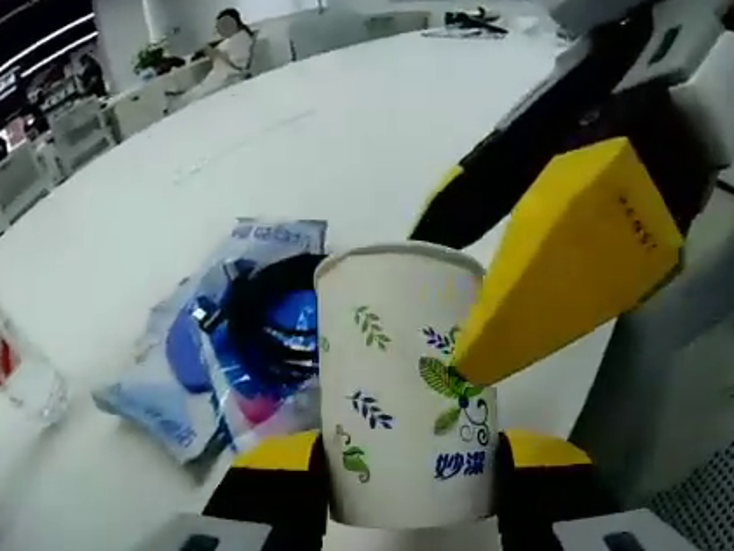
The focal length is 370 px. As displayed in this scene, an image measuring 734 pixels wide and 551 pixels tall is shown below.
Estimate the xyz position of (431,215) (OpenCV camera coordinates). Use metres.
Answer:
(0.026, -0.024, 0.145)

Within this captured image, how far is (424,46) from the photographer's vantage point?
1136 mm

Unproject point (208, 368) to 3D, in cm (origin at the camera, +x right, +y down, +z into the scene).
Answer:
(-10.6, 6.0, 22.2)

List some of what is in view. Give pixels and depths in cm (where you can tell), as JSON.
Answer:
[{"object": "table", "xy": [365, 119], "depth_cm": 55.8}, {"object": "blue packets", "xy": [217, 354], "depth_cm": 22.5}, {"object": "plastic bottle", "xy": [7, 363]}]

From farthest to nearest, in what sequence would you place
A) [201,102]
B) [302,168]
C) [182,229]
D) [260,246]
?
[201,102], [302,168], [182,229], [260,246]

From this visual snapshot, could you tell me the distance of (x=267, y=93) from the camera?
84.5cm

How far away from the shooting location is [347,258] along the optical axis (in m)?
0.112

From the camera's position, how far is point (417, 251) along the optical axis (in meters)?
0.107

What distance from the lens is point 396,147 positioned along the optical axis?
459mm

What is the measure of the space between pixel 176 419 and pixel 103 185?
25.75 inches

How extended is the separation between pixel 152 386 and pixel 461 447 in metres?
0.227

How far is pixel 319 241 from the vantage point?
30.1cm

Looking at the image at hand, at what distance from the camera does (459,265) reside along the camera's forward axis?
11.0 cm

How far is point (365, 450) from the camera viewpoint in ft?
0.293

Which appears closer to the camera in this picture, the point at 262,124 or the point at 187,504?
the point at 187,504

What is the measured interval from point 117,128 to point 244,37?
50.74 inches

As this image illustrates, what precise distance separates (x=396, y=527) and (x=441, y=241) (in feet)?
0.352

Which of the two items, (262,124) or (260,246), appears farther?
(262,124)
